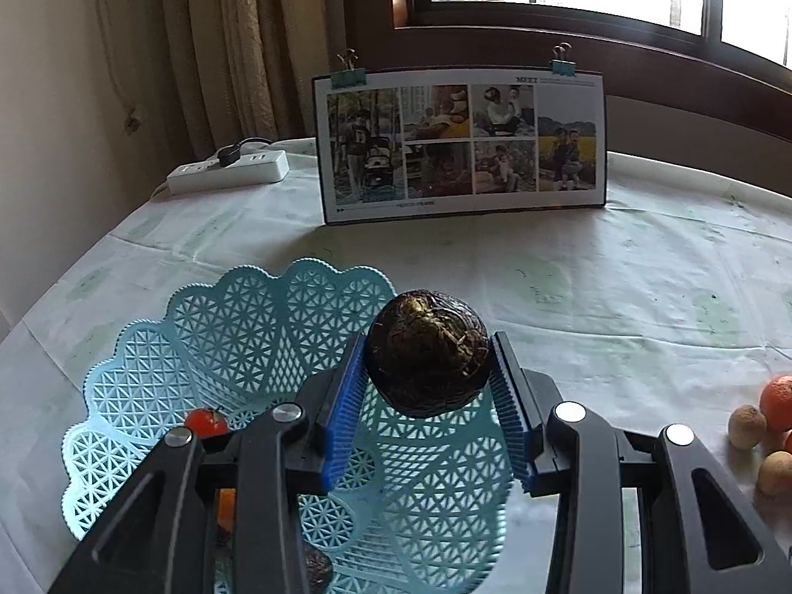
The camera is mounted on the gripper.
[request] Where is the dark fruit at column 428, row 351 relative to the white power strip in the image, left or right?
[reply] Right
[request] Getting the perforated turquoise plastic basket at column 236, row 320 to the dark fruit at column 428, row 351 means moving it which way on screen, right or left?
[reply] Right
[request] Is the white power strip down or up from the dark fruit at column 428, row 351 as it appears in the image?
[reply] Up
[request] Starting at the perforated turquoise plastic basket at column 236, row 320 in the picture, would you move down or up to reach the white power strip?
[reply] Up
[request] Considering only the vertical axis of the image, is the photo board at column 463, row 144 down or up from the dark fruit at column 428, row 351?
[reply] Up
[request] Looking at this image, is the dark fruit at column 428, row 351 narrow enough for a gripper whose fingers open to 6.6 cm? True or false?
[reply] True
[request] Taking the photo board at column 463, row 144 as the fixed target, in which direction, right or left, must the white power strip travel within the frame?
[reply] Right
